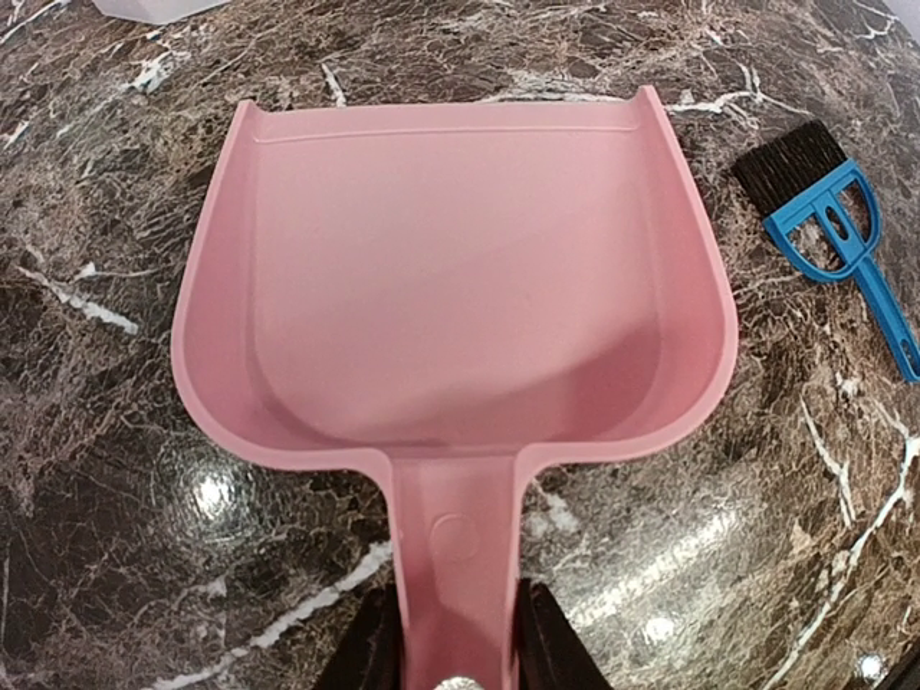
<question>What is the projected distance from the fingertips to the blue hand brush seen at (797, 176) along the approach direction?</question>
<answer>6.3 inches from the fingertips.</answer>
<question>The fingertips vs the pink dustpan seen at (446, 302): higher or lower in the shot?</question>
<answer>The fingertips are lower in the shot.</answer>
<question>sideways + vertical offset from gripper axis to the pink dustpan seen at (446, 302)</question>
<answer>Move 0.1 inches to the left and 1.6 inches up.</answer>
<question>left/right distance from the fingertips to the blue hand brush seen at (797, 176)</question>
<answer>Best guess: 7.1 inches to the right.</answer>
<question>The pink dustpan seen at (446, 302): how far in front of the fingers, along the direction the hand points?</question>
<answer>2.8 inches ahead.</answer>
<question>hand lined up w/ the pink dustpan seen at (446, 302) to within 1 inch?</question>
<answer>nope</answer>
